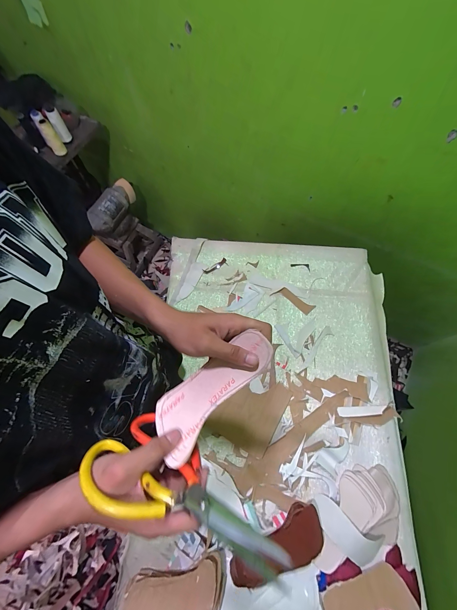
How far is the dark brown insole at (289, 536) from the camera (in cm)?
50.7
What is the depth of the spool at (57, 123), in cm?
94.8
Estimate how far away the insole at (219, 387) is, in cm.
28.7
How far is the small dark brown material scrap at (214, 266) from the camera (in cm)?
78.1
